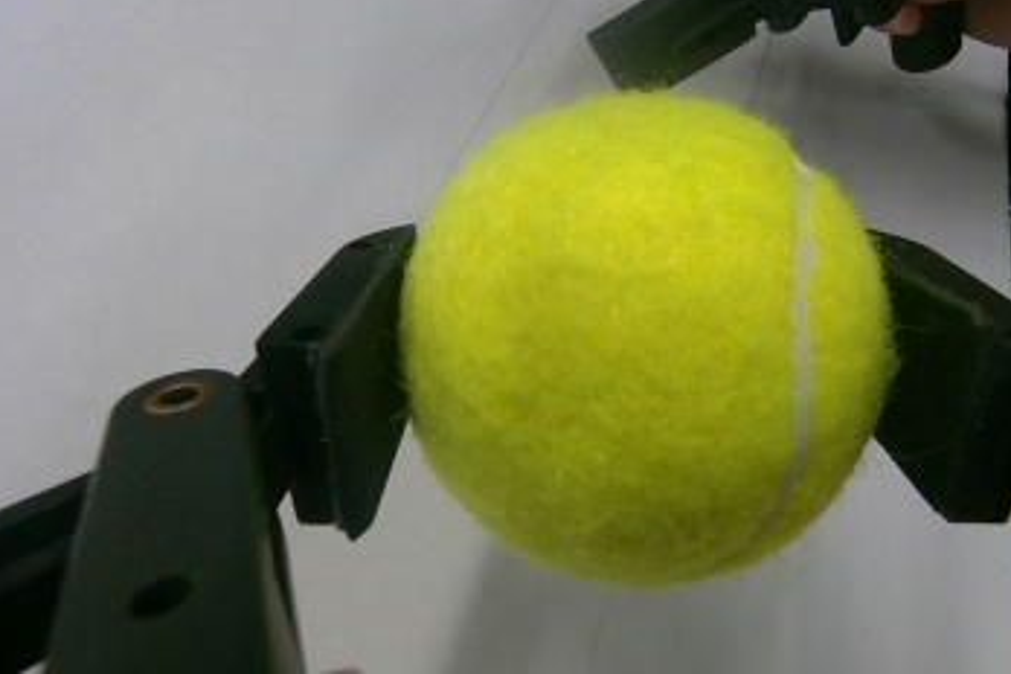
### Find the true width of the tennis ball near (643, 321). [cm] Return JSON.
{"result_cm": 5.6}

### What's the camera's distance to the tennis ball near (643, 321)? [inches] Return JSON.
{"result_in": 2.3}

